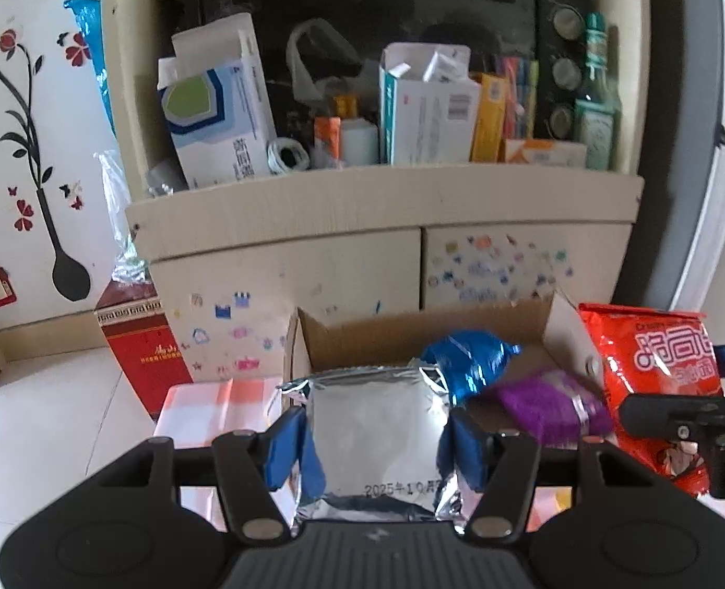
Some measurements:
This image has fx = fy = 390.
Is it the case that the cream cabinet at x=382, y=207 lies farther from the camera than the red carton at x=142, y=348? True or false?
False.
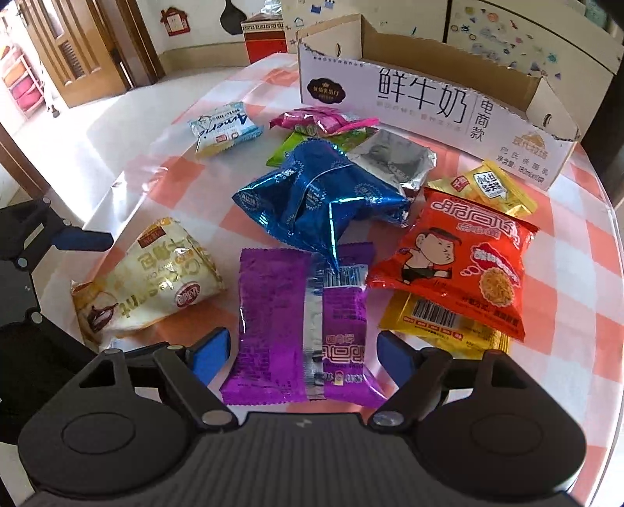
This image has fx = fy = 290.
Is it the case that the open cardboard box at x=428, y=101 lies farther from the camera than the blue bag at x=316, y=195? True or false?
True.
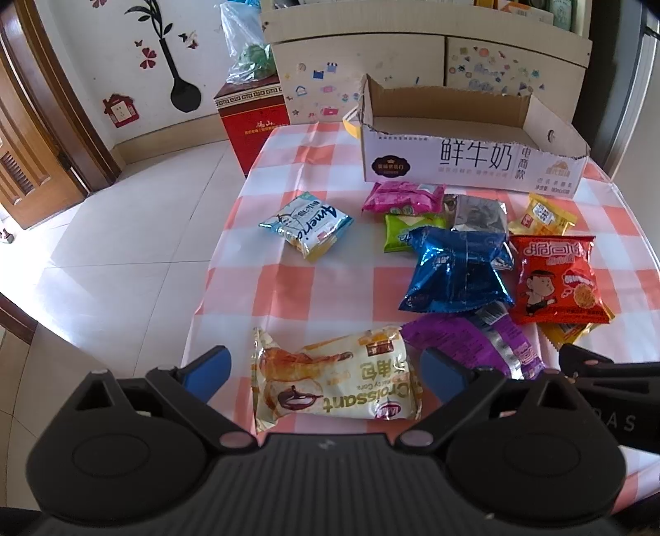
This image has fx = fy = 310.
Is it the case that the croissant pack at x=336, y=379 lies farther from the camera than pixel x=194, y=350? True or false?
False.
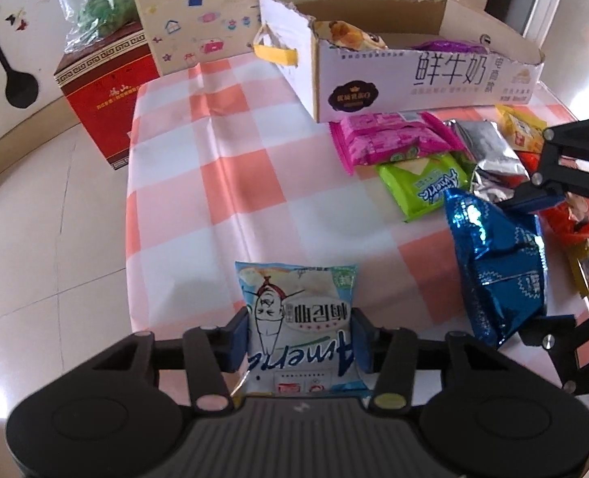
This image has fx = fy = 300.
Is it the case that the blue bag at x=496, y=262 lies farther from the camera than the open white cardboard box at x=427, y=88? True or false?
False.
